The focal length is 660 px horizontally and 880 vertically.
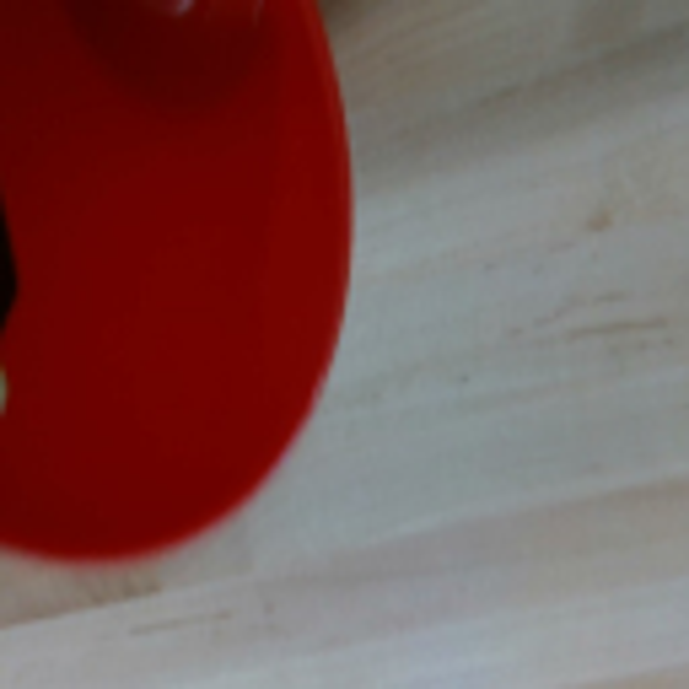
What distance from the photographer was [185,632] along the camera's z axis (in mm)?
224

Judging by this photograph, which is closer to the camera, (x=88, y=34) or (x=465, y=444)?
(x=88, y=34)

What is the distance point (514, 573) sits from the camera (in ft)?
0.72

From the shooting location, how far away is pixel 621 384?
0.19 meters

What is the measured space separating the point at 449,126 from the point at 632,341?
0.07 meters

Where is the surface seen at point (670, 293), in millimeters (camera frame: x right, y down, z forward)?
(86, -10, 178)

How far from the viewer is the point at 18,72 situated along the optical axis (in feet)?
0.41

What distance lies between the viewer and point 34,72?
12.6cm

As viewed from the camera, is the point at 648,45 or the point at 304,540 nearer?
the point at 648,45

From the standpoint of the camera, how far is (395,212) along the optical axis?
0.542 feet

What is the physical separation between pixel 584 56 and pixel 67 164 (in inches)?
4.39

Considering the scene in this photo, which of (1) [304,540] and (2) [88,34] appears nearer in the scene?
(2) [88,34]

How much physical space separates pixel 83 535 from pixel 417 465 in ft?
0.40

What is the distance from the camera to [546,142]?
0.524 feet

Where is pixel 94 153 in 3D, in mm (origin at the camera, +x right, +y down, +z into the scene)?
(-48, -27, 128)

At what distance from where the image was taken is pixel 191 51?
13.5 cm

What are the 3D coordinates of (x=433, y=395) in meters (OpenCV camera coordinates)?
(0.025, 0.011, 0.189)

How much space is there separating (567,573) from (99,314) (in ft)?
0.55

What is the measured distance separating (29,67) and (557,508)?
16.8 centimetres

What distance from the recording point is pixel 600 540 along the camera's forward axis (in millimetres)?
214
